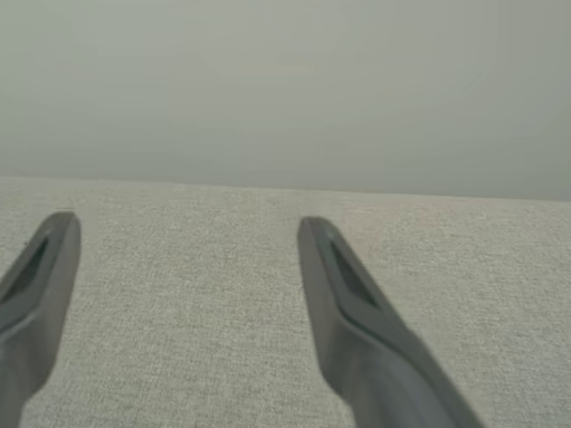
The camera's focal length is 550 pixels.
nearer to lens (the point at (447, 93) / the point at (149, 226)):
the point at (149, 226)
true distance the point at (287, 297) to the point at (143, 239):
4in
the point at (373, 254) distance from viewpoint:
14in
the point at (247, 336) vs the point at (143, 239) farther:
the point at (143, 239)
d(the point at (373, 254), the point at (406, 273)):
1in
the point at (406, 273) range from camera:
14in
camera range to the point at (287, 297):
12in
